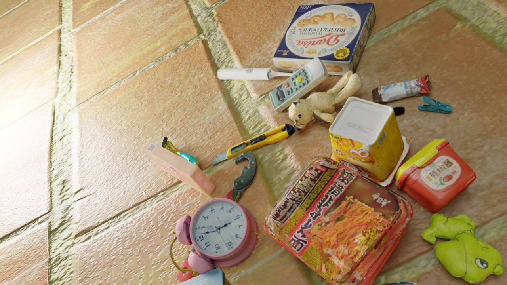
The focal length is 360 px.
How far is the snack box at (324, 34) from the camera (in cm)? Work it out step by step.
Opposite edges: (276, 67), (373, 4)
Actual size ≈ 26.1 cm
Size in pixels = √((373 − 276)² + (67 − 4)²) = 116 px
Distance from the camera = focal length × actual size ÷ size in pixels = 360 × 26.1 ÷ 116 = 81.0 cm
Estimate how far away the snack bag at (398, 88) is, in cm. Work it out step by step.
Opposite edges: (372, 98), (430, 83)
Actual size ≈ 11.3 cm
Size in pixels = √((430 − 372)² + (98 − 83)²) = 60 px
Distance from the camera = focal length × actual size ÷ size in pixels = 360 × 11.3 ÷ 60 = 67.8 cm
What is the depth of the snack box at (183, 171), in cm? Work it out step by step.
Opposite edges: (143, 146), (214, 188)
Actual size ≈ 16.9 cm
Size in pixels = √((214 − 143)² + (188 − 146)²) = 82 px
Distance from the camera = focal length × actual size ÷ size in pixels = 360 × 16.9 ÷ 82 = 74.2 cm
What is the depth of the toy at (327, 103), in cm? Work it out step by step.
Opposite edges: (292, 122), (362, 83)
Actual size ≈ 15.6 cm
Size in pixels = √((362 − 292)² + (122 − 83)²) = 80 px
Distance from the camera = focal length × actual size ÷ size in pixels = 360 × 15.6 ÷ 80 = 70.2 cm
